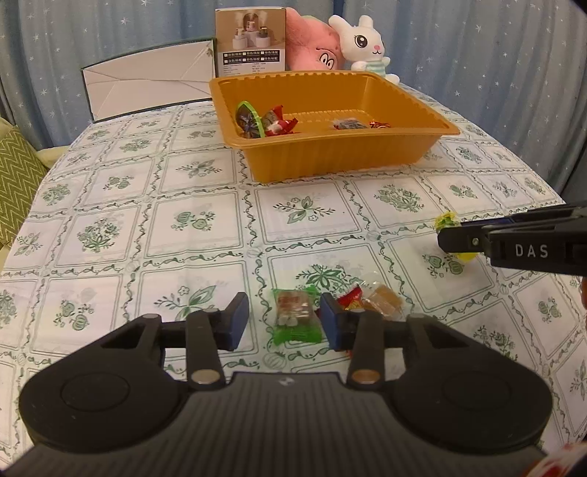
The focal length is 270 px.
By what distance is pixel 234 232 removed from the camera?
0.226 metres

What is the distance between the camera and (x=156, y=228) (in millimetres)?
227

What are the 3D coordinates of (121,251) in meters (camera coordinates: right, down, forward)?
(-0.142, 0.017, 0.206)

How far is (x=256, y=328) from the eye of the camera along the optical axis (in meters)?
0.166

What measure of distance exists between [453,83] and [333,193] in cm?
82.7

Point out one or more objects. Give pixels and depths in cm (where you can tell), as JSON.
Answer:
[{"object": "small product box", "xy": [251, 44], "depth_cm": 42.9}, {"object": "red candy", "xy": [350, 297], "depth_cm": 16.9}, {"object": "pink plush", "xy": [312, 48], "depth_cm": 46.7}, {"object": "clear amber candy", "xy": [383, 300]}, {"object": "tray", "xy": [341, 157], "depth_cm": 26.8}, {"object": "white flat box", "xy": [146, 87], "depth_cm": 41.8}]

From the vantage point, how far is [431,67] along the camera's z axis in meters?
0.686

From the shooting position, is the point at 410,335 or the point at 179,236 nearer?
the point at 410,335

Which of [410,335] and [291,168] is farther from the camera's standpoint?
[291,168]

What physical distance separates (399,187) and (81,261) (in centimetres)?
32.6

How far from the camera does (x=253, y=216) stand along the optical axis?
0.241 meters

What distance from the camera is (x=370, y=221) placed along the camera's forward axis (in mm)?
241

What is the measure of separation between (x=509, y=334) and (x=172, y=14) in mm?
999

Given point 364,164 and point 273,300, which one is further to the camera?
point 364,164

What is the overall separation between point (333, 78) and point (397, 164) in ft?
0.596

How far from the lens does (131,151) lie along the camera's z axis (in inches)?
12.69

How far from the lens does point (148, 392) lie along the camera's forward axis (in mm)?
50

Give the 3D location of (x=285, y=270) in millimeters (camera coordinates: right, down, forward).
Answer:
(0, 28, 201)
